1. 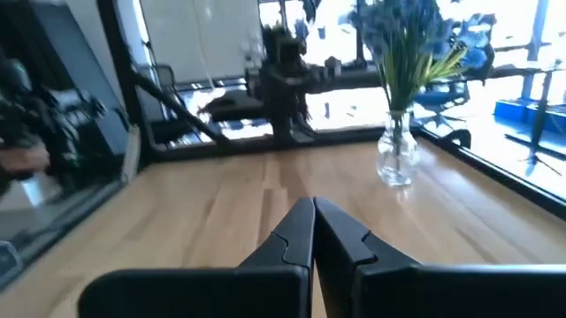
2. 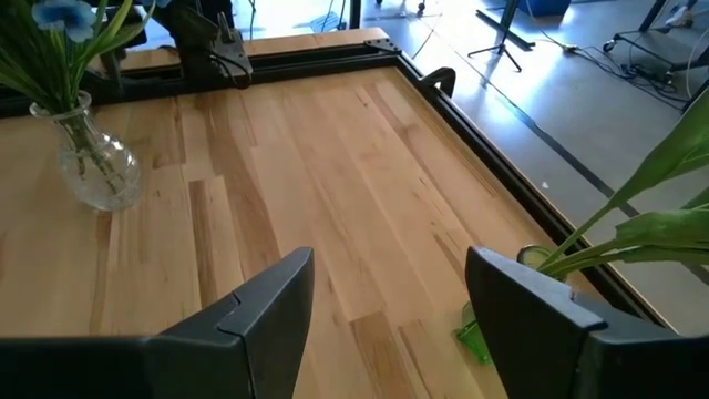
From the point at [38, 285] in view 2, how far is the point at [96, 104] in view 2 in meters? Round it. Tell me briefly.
About 0.3 m, straight-line.
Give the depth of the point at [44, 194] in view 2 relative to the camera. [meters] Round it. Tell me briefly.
About 0.4 m.
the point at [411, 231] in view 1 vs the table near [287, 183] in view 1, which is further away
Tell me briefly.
The farther one is the table near [287, 183] in view 1.
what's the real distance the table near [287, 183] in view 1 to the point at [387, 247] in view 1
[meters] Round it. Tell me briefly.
Around 0.5 m.
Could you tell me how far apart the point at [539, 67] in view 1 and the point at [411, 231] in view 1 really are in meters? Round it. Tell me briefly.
Just about 2.9 m.
